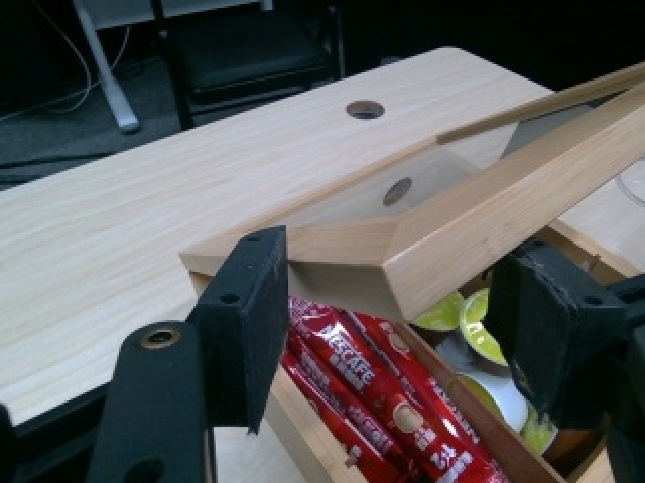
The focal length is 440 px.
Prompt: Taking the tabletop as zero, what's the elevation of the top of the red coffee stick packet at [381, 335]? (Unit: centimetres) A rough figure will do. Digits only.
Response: 8

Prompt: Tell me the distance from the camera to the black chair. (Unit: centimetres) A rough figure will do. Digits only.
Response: 115

